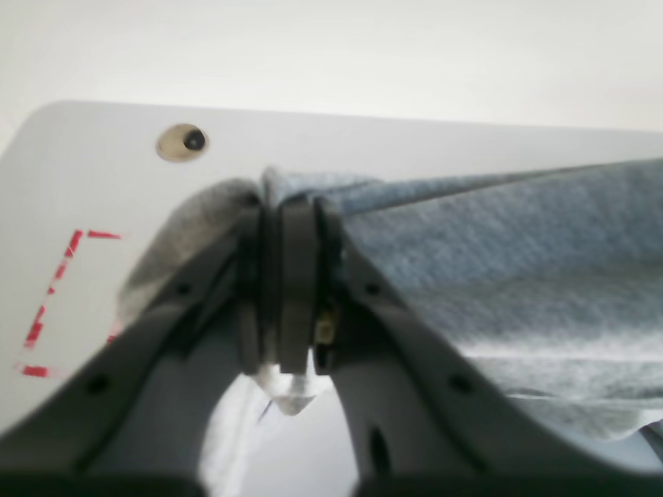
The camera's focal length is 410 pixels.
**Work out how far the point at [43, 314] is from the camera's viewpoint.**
359 millimeters

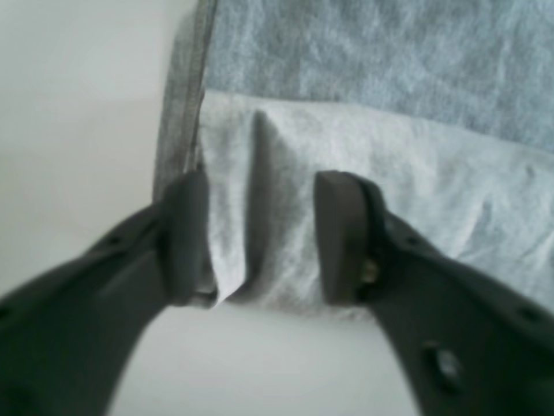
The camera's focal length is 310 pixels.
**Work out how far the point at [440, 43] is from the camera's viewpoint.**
186 millimeters

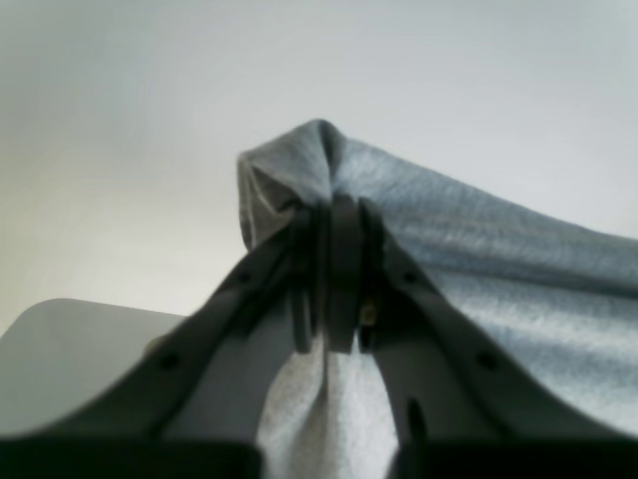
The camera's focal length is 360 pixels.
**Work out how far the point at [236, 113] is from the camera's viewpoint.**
477 millimeters

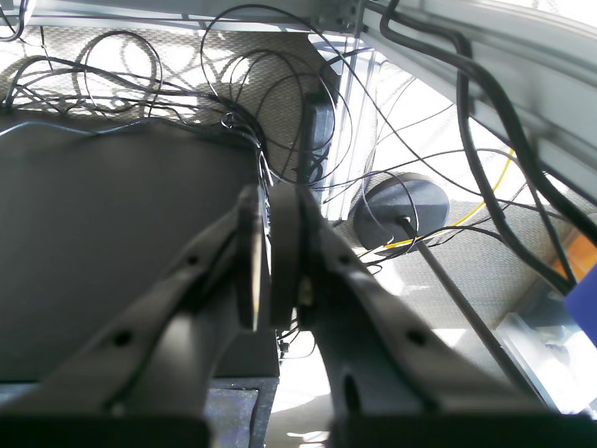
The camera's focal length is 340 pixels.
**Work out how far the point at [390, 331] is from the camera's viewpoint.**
65 millimeters

